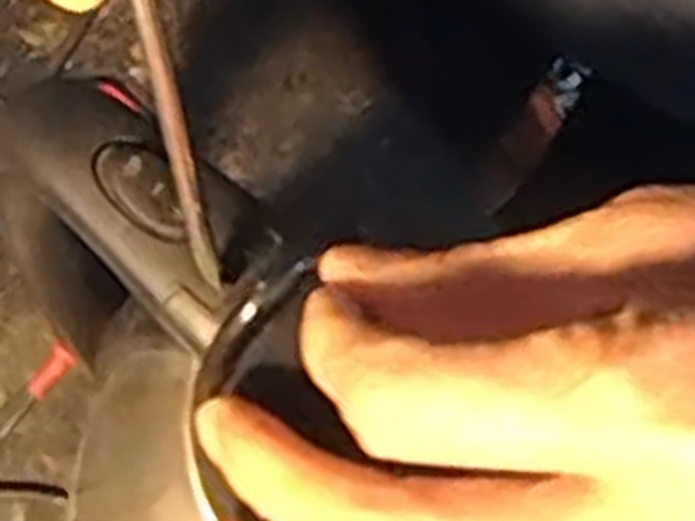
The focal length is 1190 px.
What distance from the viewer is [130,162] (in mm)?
281

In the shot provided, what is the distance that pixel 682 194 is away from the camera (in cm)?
23.2

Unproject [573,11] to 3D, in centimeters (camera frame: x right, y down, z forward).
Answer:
(9.1, -10.5, 52.1)

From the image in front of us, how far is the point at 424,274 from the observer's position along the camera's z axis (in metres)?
0.25

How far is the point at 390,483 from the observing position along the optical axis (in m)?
0.21

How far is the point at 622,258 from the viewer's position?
9.00 inches

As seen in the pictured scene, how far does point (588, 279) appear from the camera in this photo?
22.9 centimetres

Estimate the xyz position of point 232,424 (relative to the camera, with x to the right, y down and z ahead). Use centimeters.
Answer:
(-2.3, 3.2, 23.9)

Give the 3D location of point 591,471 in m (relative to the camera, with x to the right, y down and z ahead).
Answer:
(0.035, 0.031, 0.194)

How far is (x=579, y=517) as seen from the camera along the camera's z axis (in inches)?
7.72

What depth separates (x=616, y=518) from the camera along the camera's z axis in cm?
19.3

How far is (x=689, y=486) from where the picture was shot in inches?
7.31
